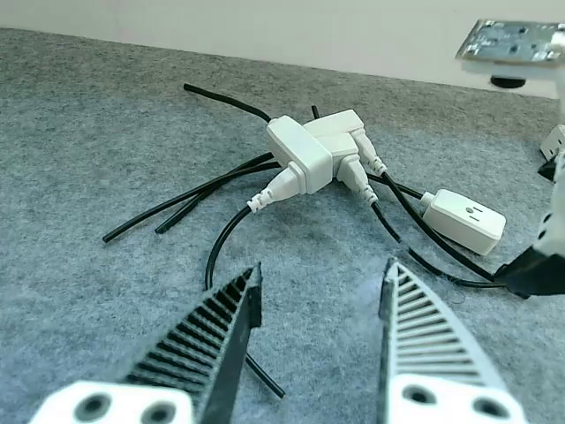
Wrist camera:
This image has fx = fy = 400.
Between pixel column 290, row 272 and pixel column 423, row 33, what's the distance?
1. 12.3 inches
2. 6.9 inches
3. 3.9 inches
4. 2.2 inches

1

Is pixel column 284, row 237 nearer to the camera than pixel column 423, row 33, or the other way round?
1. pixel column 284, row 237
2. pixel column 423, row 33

1

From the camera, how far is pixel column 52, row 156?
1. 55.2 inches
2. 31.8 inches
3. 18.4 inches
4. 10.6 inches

4

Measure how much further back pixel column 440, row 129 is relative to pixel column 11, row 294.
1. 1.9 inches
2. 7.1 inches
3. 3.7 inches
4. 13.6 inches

2

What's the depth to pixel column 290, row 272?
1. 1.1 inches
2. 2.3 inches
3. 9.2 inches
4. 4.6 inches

3

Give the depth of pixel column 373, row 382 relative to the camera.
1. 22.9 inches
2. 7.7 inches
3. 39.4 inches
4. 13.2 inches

2

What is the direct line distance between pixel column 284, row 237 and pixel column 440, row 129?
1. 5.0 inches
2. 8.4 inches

2

